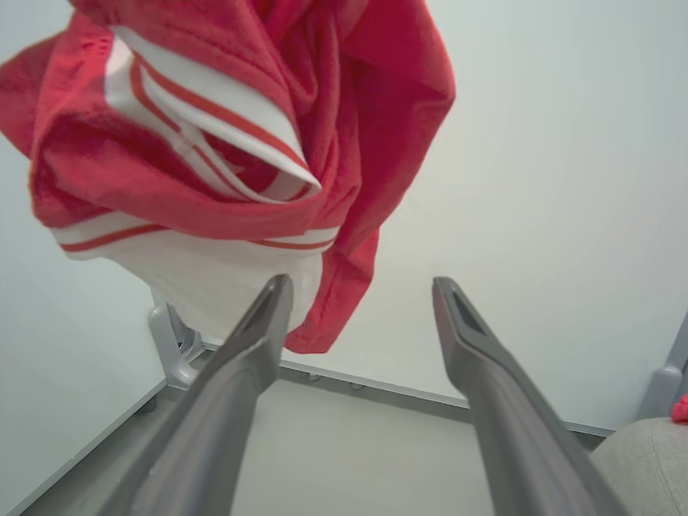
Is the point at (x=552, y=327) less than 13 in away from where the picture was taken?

no

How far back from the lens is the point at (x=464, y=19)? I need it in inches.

about 18 in

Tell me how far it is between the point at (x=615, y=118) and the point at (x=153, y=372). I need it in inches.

about 36 in

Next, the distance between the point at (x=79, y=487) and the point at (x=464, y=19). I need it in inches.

about 39 in

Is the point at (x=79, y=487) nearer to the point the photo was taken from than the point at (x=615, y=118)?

no

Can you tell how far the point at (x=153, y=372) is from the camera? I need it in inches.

about 29 in

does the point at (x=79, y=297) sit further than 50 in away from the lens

no

